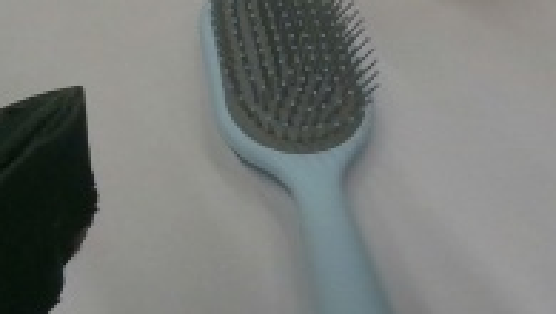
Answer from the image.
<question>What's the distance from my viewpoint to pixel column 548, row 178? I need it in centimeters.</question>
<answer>About 28.3 centimeters.</answer>
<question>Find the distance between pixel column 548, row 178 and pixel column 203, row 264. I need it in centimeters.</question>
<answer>About 16.0 centimeters.</answer>
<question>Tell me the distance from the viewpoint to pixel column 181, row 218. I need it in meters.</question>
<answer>About 0.255 meters.</answer>
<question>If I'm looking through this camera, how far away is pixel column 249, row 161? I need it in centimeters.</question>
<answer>About 26.0 centimeters.</answer>
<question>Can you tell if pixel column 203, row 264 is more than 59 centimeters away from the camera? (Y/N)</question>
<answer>N.</answer>
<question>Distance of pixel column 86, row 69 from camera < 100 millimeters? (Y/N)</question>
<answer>N.</answer>
